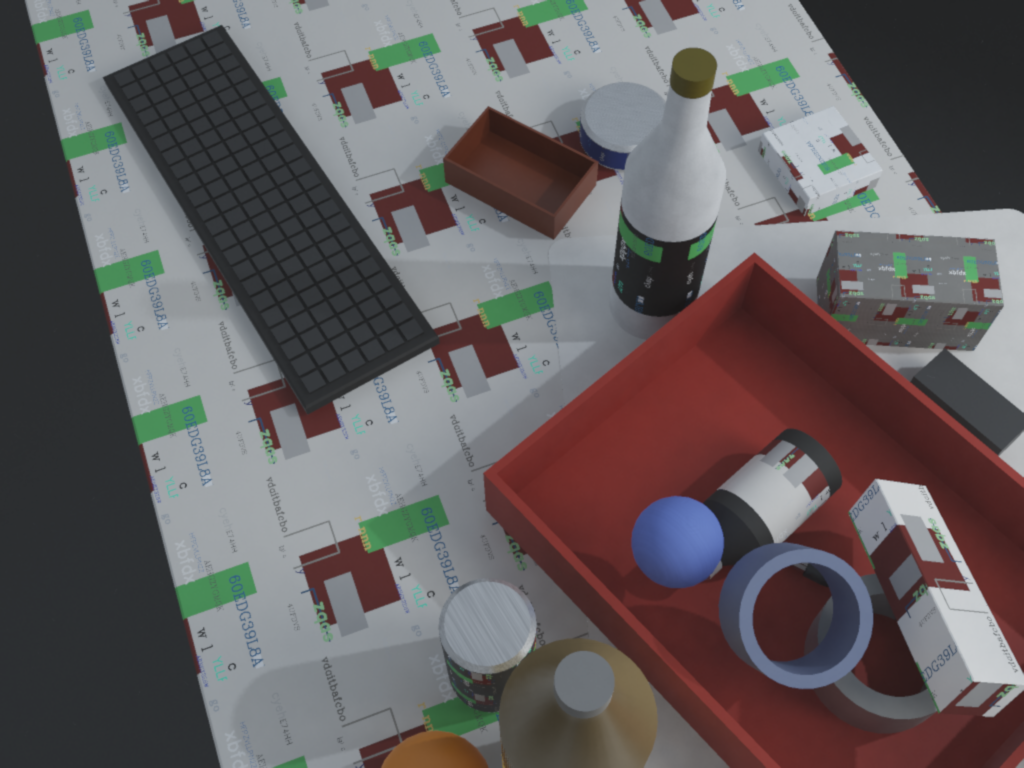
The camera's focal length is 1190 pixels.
Input: depth of the keyboard seen at column 270, row 219
(Unit: cm)
Output: 108.4 centimetres
Input: Please report the distance between the lens and point column 733, row 179. (Unit: cm)
Output: 112.1 centimetres
Input: Of point column 17, row 736 and the bottle seen at column 773, row 494, which has the smaller depth?
Output: The bottle seen at column 773, row 494
Input: What depth does the camera see point column 106, row 256 at? (Unit: cm)
Output: 108.7 centimetres
Input: Report the depth value at point column 972, row 106. (Unit: cm)
Output: 226.8 centimetres
Input: Depth reading at point column 940, row 81? (Unit: cm)
Output: 229.8 centimetres
Input: Along the viewing direction, how far away is point column 269, row 33? (Unit: cm)
Output: 121.4 centimetres
Input: Quick check: how far is the bottle seen at column 773, row 494 from point column 733, row 179? (Unit: cm)
Output: 35.4 centimetres
